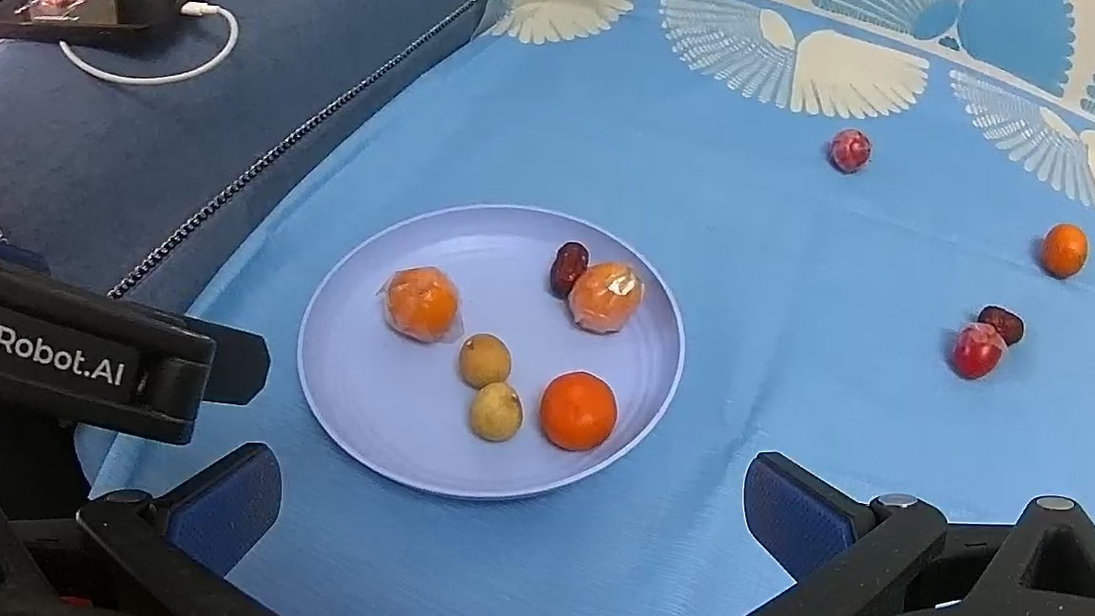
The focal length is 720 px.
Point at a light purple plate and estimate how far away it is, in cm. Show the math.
Pixel: (388, 398)
Edge pixels: (298, 352), (683, 352)
Size in the image = 683 - 298 = 385 px
True size ~ 19.3 cm
Distance = focal length * true size / size in the image = 720 * 19.3 / 385 = 36.1 cm
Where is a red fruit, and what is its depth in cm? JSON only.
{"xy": [979, 346], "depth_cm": 34.4}
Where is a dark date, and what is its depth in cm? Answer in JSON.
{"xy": [569, 263], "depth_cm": 39.7}
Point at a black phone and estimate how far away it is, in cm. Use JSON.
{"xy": [96, 9], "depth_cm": 35.1}
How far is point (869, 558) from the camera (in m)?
0.074
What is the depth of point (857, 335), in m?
0.378
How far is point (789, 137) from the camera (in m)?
0.519
